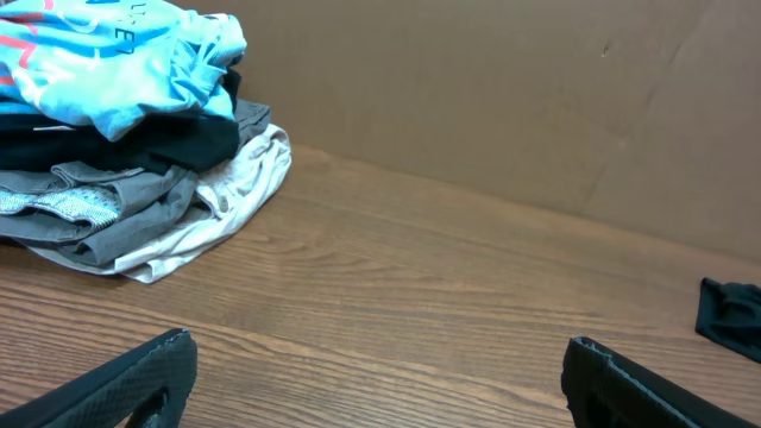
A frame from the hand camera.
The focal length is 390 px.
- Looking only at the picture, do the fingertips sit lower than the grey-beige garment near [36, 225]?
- Yes.
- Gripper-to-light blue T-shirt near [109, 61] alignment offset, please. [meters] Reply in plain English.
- 0.232m to the left and 0.047m up, roughly.
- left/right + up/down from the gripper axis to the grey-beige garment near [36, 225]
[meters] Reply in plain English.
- Shift 0.247m to the left and 0.055m down.
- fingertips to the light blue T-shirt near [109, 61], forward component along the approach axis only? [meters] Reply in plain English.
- About 0.279m, forward only.
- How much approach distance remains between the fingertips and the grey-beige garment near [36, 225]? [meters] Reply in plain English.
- 0.171m along the approach axis.
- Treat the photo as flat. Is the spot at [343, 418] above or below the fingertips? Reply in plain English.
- In the photo, the spot at [343, 418] is below the fingertips.
